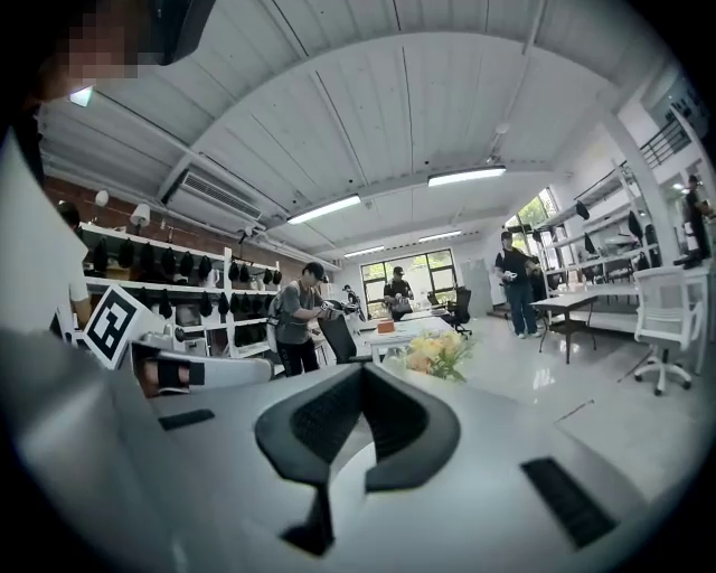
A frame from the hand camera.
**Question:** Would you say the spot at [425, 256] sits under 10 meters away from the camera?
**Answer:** Yes

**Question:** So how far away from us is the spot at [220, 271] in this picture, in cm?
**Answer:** 175.1 centimeters

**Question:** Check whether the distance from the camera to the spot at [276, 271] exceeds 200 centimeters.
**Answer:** Yes

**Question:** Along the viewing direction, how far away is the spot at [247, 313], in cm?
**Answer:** 204.0 centimeters

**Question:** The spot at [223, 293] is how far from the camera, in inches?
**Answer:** 66.0 inches

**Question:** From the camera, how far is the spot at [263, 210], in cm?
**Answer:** 253.5 centimeters

